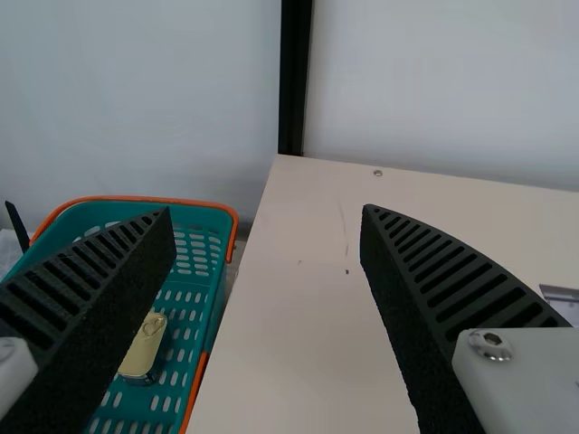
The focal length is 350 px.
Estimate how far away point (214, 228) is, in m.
0.571
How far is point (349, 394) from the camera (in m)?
0.321
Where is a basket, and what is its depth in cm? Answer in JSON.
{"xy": [190, 298], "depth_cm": 63.9}
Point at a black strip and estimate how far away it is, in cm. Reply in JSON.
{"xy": [286, 130], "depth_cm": 56.7}
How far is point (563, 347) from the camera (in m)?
0.065
